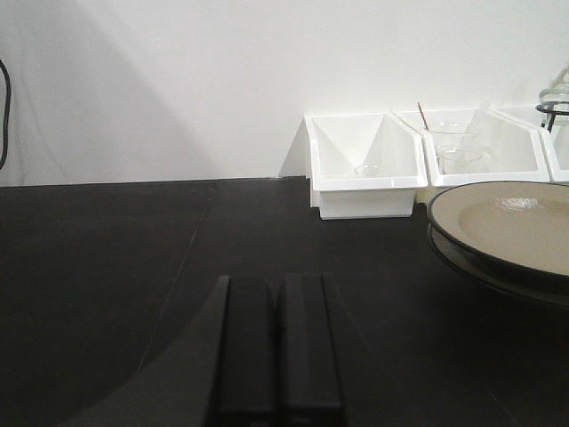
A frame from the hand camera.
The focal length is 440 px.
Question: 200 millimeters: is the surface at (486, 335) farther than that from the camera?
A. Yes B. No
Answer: A.

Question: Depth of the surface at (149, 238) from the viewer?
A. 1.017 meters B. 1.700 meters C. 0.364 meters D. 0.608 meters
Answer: D.

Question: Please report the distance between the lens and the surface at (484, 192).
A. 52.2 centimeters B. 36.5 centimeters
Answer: A.

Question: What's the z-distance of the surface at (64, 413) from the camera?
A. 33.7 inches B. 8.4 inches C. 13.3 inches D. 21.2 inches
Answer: C.

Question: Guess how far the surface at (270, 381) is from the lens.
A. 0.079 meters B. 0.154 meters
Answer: A.

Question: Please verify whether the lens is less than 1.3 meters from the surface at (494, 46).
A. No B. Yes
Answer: B.

